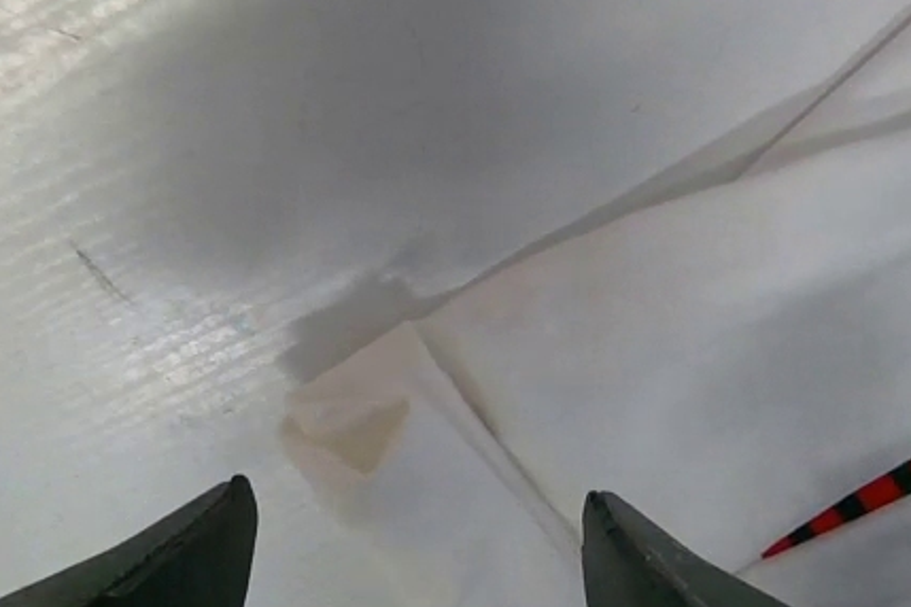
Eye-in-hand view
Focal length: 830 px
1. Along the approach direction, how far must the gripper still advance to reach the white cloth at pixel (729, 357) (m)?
0.07 metres.
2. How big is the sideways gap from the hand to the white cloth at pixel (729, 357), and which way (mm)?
Right 81 millimetres.
